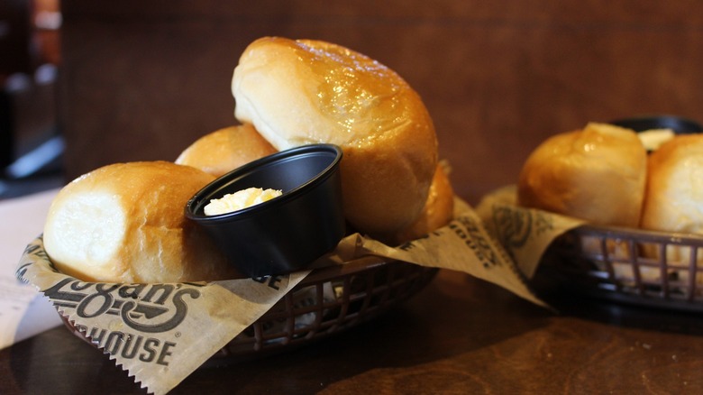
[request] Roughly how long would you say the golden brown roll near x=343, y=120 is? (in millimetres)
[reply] 102 millimetres.
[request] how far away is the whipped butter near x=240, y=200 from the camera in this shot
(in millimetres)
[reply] 378 millimetres.
